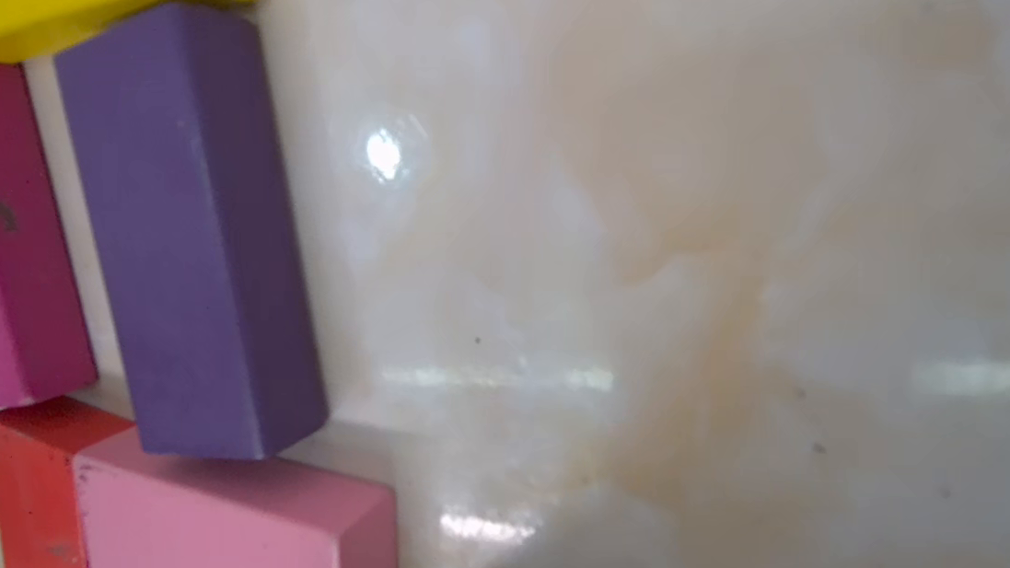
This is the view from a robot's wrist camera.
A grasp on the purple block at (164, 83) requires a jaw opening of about 3.1 cm.
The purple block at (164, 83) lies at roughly 8.6 cm from the camera.
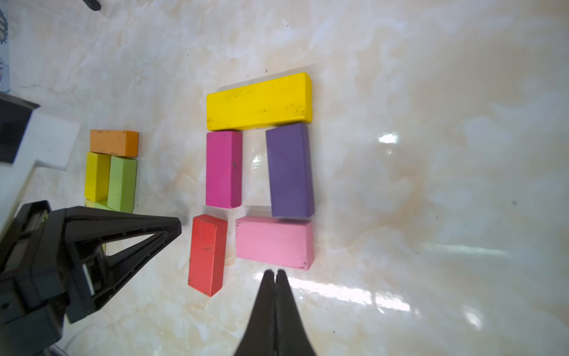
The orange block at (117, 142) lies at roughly 24.0 cm from the camera.
